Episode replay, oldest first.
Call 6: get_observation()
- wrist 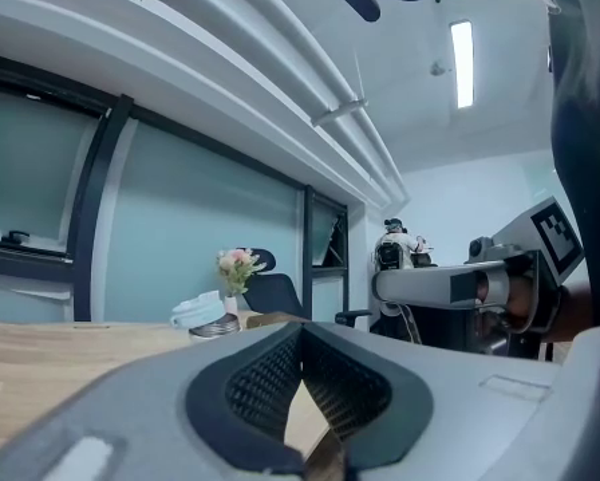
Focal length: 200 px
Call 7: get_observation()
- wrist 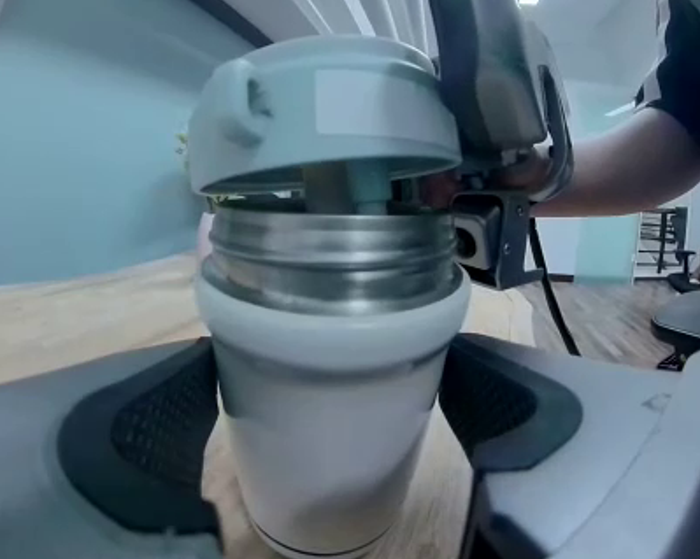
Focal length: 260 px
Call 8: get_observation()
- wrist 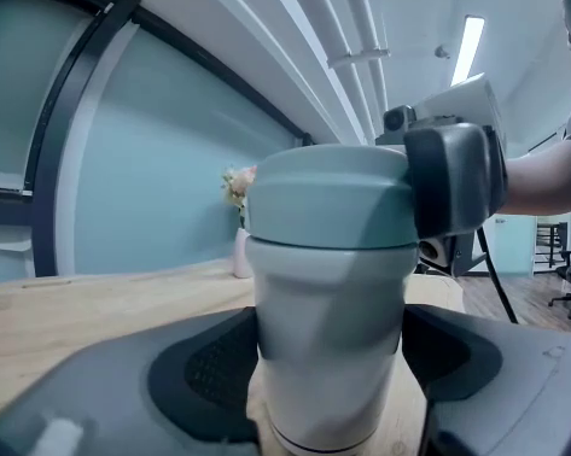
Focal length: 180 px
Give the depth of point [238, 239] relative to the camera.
18.8 inches
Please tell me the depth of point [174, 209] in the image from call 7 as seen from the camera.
34.6 inches
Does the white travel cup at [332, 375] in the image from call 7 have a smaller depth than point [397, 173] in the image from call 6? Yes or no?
yes
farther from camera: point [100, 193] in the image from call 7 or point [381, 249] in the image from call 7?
point [100, 193] in the image from call 7
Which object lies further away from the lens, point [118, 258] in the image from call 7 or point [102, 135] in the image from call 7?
point [118, 258] in the image from call 7
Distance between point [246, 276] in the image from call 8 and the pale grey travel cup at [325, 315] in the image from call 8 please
17.4 inches
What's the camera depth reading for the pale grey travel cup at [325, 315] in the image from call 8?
2.4 inches
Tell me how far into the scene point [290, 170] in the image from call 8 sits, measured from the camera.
2.4 inches
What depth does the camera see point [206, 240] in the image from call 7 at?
16.2 inches
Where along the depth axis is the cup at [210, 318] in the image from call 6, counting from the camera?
11.8 inches
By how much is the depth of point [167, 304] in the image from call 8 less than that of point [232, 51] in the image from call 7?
23.3 inches
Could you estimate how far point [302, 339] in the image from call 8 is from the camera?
2.6 inches
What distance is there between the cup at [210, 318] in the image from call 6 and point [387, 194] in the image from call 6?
120.3 inches
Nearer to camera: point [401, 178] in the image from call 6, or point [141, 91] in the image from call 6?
point [141, 91] in the image from call 6
